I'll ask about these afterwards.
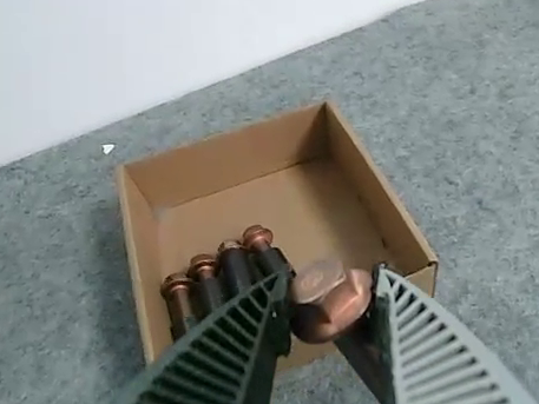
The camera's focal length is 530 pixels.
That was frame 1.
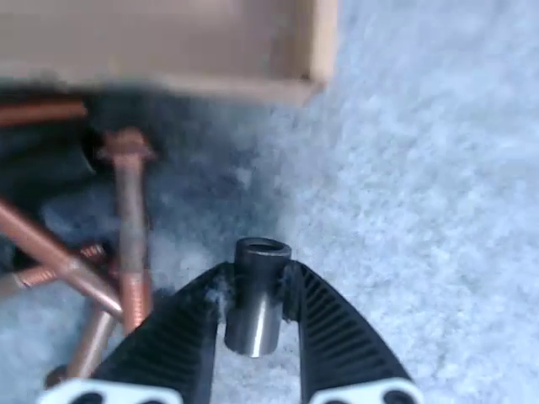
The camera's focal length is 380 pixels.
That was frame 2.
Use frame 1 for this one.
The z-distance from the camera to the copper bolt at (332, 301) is 12.3 centimetres.
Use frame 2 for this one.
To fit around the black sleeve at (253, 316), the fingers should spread 1.5 centimetres.
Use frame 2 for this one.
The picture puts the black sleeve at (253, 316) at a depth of 11.5 centimetres.
